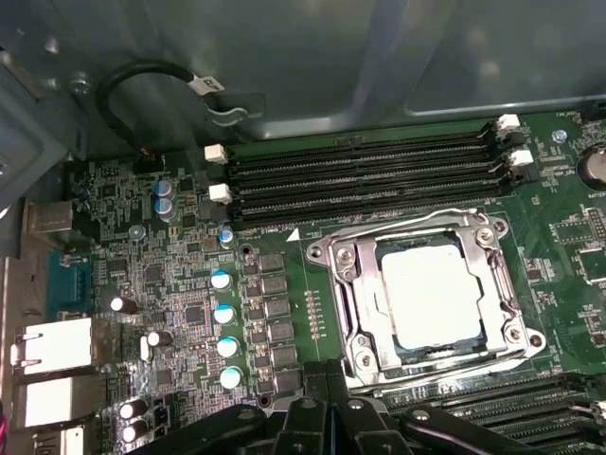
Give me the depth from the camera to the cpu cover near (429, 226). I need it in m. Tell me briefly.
That's 0.183 meters.
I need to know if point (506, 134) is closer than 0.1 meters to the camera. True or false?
False
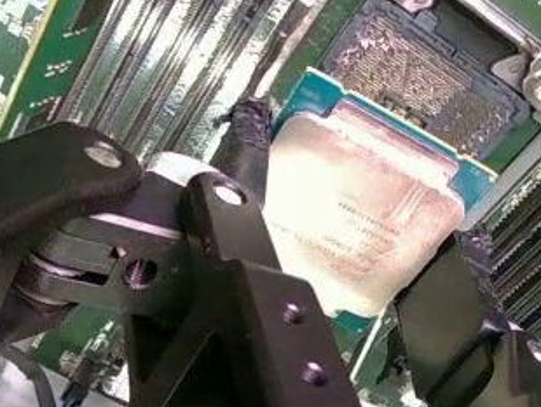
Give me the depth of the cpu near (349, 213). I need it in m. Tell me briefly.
That's 0.144 meters.
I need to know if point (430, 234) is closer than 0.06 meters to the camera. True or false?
False
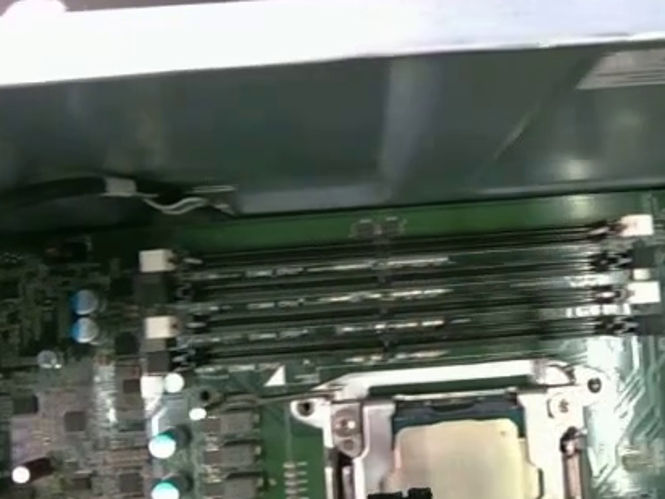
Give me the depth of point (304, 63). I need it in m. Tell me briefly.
That's 0.064 meters.
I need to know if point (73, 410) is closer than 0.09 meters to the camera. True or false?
False
